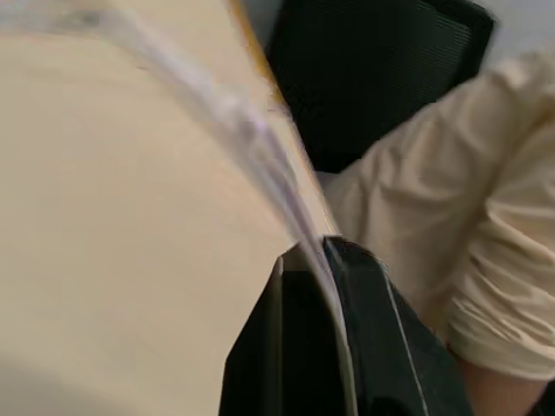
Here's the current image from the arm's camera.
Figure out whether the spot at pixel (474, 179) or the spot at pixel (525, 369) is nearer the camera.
spot at pixel (525, 369)
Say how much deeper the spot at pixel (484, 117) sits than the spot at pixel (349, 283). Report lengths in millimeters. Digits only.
427
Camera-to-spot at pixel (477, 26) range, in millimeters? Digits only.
843
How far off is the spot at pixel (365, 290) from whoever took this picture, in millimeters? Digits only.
70
